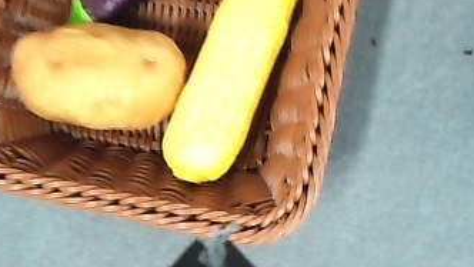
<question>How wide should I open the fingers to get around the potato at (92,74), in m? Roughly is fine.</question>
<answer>Side to side, the width of the potato at (92,74) is about 0.05 m.</answer>
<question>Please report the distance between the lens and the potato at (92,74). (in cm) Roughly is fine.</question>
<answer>The camera sees the potato at (92,74) at a depth of 32 cm.</answer>
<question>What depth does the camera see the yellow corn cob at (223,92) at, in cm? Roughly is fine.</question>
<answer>In this image, the depth of the yellow corn cob at (223,92) is roughly 33 cm.</answer>
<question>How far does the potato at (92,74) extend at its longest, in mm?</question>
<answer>The true length of the potato at (92,74), not its pixel size, is 89 mm.</answer>
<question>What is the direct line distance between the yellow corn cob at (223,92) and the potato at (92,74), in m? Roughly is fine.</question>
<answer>A straight line from the yellow corn cob at (223,92) to the potato at (92,74) would be 0.07 m long.</answer>
